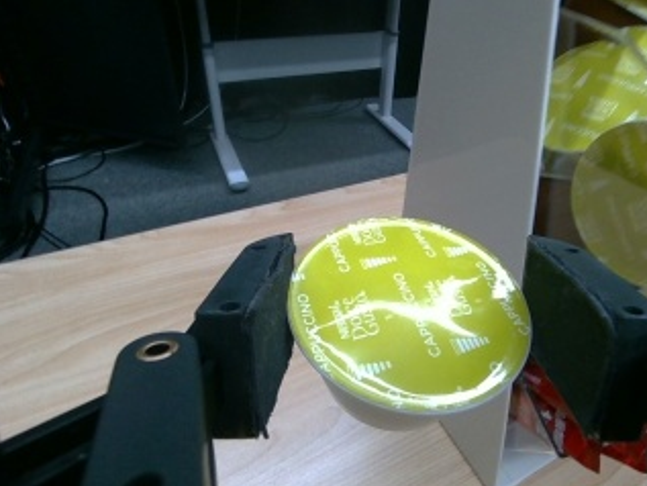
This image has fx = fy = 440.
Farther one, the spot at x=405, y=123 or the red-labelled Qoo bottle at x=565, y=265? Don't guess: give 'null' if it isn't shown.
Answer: null
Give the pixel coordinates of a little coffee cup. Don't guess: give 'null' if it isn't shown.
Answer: x=409, y=309
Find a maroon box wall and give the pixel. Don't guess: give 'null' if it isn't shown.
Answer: null
